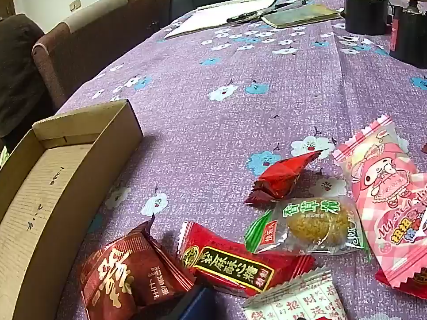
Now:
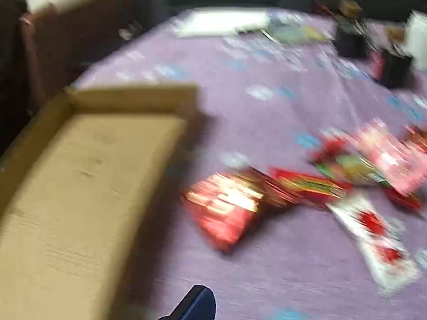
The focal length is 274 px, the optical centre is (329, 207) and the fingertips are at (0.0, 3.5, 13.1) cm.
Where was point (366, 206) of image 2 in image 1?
[323, 303]
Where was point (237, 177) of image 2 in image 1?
[117, 250]
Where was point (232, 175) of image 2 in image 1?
[117, 245]
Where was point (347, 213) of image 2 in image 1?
out of view
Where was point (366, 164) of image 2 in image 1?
[340, 212]
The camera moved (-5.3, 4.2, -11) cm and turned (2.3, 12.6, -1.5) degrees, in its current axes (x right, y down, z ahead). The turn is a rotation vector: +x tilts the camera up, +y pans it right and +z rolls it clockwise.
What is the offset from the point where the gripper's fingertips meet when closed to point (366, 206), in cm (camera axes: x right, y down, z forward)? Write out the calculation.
Same point in image 1: (323, 303)
Lens distortion: small
Without the rotation = (323, 303) rotated by (-2.3, -12.6, 1.5) degrees = (258, 318)
Shift in y = 318 - 206 = 112 px
Pixels from centre = 318 - 207 = 111 px
Depth = (focal length × move down - pixels from centre × move ahead) / shift = (274 × 4.2 - 111 × (-11)) / 112 = (1150.8 - (-1221)) / 112 = 2371.8 / 112 = 21.2 cm
Right of the camera = (x - centre x) × depth / focal length = (366 - 329) × 21.2 / 274 = 2.9 cm
Down from the camera = (y - centre y) × depth / focal length = (206 - 207) × 21.2 / 274 = -0.1 cm
Offset = (right, down, depth) - fingertips = (2.9, -0.1, 21.2) - (0.0, 3.5, 13.1) = (2.9, -3.6, 8.1) cm
Between the fingers? no
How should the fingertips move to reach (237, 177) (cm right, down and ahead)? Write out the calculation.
Same point in image 1: (117, 250)
Lens distortion: too large to triangulate
Estimated depth ≈ 18.2 cm
Right of the camera ≈ -6.4 cm
Down from the camera ≈ -2.1 cm
Offset = (right, down, depth) - fingertips = (-6.4, -2.1, 18.2) - (0.0, 3.5, 13.1) = (-6.4, -5.6, 5.1) cm
Between the fingers? no
